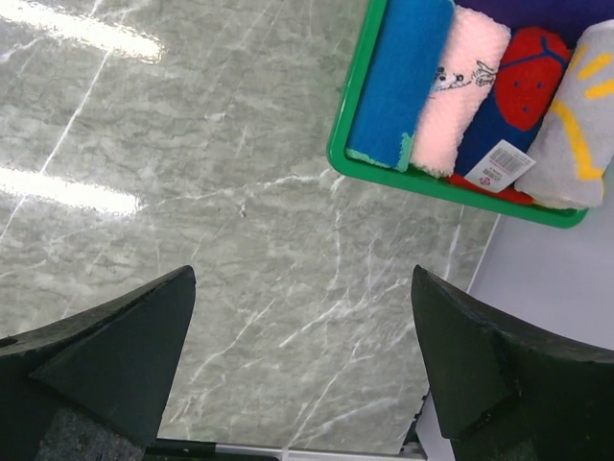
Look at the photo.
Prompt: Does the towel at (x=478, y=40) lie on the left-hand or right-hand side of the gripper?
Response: Right.

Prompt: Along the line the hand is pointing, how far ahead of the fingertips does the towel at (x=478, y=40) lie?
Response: I'd say 211 mm.

